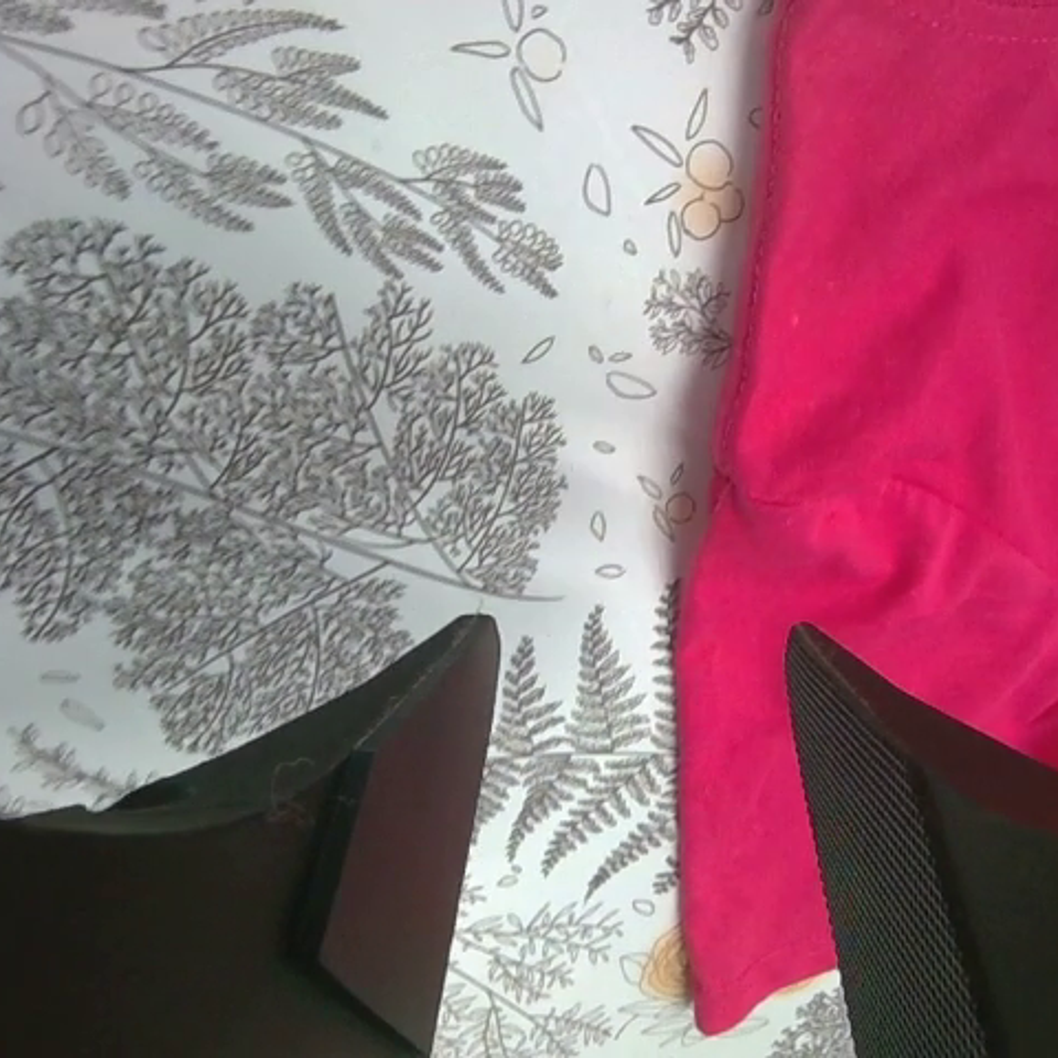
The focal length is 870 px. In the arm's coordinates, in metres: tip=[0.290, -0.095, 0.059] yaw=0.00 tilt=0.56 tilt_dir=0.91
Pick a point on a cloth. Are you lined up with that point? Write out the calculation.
Cloth: pixel (1039, 441)
Where the gripper would land: (558, 532)
Gap right in the picture ≈ 0.122 m
Gap up in the picture ≈ 0.010 m
Picture right, in the arm's axes = (cos(yaw), sin(yaw)) = (cos(0.00), sin(0.00)) = (1.000, 0.000)
Picture up, in the arm's axes = (-sin(yaw), cos(yaw)) = (0.000, 1.000)
Move = gap right × picture right + gap up × picture up = 0.122 × (1.000, 0.000) + 0.010 × (0.000, 1.000) = (0.122, 0.010) m
Goal = tip + move = (0.290, -0.095) + (0.122, 0.010) = (0.412, -0.085) m
Distance to move = √(0.122² + 0.010²) = 0.122 m
Lined up (within 0.02 m)? 0.122 ≥ 0.02, so no
